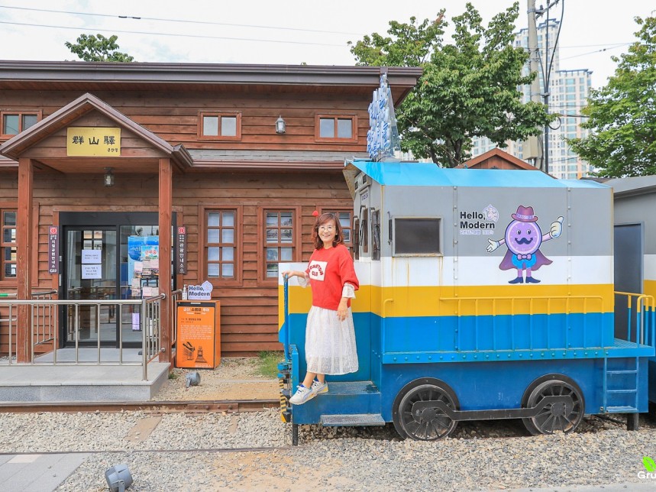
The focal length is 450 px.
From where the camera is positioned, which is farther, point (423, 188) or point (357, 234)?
point (357, 234)

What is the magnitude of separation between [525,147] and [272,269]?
33.4ft

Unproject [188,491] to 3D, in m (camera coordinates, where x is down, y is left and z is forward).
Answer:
(1.89, 1.08, 3.47)

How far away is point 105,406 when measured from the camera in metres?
5.54

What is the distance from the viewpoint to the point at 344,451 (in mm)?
4277

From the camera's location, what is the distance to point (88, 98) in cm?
632

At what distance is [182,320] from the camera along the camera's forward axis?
23.9 ft

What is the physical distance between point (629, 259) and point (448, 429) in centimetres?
299

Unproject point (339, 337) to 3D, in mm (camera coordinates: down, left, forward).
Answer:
(875, -109, 4350)

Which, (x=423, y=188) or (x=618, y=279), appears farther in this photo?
(x=618, y=279)

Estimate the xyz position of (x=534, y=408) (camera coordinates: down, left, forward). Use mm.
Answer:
(1649, -2102, 4644)

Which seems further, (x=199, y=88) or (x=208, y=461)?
(x=199, y=88)

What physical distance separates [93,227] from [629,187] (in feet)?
26.4

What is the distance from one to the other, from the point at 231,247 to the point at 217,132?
213 centimetres

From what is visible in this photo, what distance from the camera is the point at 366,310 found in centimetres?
485

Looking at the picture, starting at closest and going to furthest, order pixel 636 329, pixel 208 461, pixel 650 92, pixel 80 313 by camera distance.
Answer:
pixel 208 461 → pixel 636 329 → pixel 80 313 → pixel 650 92

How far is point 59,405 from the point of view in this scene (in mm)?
5508

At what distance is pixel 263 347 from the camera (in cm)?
818

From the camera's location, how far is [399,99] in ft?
29.5

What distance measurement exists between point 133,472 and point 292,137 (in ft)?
20.1

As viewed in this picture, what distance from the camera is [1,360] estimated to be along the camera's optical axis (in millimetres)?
7088

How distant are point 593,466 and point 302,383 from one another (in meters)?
2.62

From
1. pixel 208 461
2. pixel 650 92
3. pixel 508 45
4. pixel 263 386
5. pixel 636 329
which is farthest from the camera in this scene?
pixel 508 45
